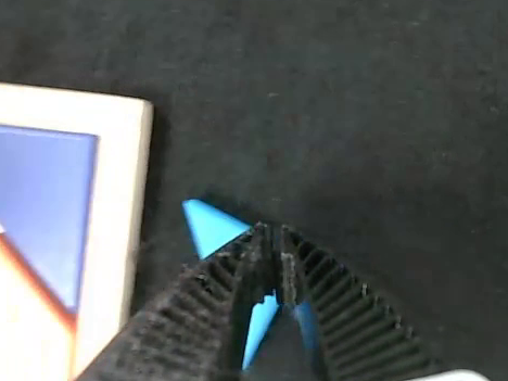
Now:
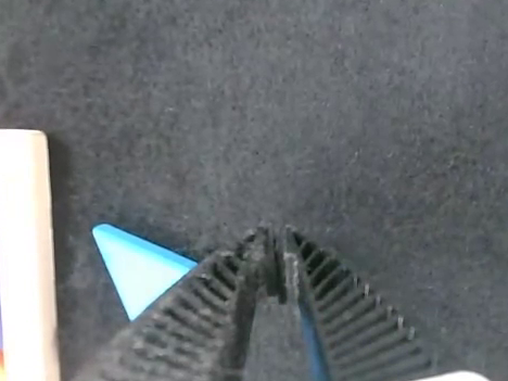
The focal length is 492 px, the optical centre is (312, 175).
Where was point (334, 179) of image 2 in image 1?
[423, 177]
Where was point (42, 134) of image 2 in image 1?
[150, 104]
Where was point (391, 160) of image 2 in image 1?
[479, 163]
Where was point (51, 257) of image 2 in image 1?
[139, 226]
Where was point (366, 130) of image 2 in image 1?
[458, 133]
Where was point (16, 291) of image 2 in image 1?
[104, 255]
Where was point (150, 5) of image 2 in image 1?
out of view
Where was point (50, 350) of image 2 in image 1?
[125, 320]
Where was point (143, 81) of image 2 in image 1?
[252, 66]
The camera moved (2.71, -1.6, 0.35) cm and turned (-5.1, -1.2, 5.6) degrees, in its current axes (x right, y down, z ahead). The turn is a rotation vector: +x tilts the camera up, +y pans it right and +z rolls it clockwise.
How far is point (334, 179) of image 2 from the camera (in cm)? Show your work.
Same point in image 1: (423, 177)
Lens distortion: small
With the camera's turn undone = (423, 177) rotated by (5.1, 1.2, -5.6) degrees = (432, 122)
Disparity in x = 432 - 334 = 98 px
Pixels from centre = 432 - 312 = 120 px
Depth = (focal length * move right - pixels from centre * move ahead) / disparity = (492 * 2.71 - 120 * 0.35) / 98 = (1333.32 - 42) / 98 = 1291.32 / 98 = 13.2 cm
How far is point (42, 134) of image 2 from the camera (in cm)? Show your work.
Same point in image 1: (150, 104)
Lens distortion: small
With the camera's turn undone = (150, 104) rotated by (5.1, 1.2, -5.6) degrees = (151, 75)
Disparity in x = 151 - 42 = 109 px
Pixels from centre = 151 - 312 = -161 px
Depth = (focal length * move right - pixels from centre * move ahead) / disparity = (492 * 2.71 - (-161) * 0.35) / 109 = (1333.32 - (-56.35)) / 109 = 1389.67 / 109 = 12.7 cm
